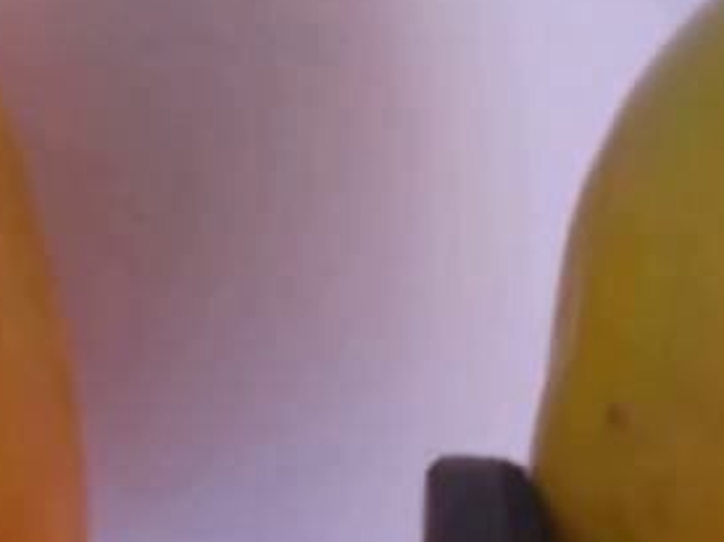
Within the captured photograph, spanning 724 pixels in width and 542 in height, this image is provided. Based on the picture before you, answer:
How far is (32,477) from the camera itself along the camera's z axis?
193 mm

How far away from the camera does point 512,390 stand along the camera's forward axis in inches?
8.52

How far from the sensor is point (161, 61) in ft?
0.699

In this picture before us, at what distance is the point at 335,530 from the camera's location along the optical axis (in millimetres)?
225

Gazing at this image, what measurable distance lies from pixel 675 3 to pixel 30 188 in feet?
0.288

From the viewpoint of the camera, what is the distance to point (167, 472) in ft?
0.741

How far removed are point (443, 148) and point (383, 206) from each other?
0.011 meters

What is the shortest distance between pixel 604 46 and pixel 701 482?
0.366 feet

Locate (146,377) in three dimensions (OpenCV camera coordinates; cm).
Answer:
(-3.0, 1.5, 22.3)

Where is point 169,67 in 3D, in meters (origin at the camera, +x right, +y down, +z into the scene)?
(-0.026, -0.028, 0.213)

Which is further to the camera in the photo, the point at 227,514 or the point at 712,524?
the point at 227,514

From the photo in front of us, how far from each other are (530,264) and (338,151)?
3.0 cm

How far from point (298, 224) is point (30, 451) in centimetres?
4.8

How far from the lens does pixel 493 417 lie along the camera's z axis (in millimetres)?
218

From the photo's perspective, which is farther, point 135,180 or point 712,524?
point 135,180

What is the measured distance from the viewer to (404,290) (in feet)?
0.708

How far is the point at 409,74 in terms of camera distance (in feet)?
0.687

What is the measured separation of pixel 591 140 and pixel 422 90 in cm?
2.3

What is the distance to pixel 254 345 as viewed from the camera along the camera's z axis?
22.0cm

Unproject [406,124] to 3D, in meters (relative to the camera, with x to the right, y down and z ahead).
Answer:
(0.006, -0.019, 0.211)

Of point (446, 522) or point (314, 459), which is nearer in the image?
point (446, 522)
